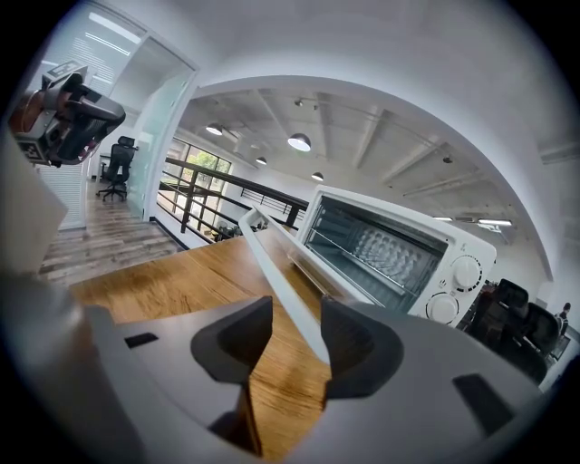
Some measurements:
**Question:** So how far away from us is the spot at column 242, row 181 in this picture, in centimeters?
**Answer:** Around 118.7 centimeters.

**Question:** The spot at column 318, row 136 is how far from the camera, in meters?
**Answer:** Around 4.227 meters.

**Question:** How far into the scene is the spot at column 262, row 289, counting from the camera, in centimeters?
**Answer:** Around 27.9 centimeters.

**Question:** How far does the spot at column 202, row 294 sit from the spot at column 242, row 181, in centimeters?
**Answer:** Around 117.9 centimeters.

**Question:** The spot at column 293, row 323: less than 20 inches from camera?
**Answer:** Yes.

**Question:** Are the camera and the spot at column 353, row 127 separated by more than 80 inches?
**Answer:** Yes.

